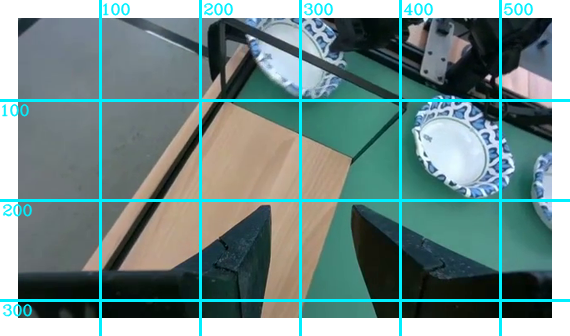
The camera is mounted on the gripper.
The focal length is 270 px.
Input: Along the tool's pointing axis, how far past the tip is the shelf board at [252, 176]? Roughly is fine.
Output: 23cm.
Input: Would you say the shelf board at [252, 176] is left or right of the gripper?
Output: Left.
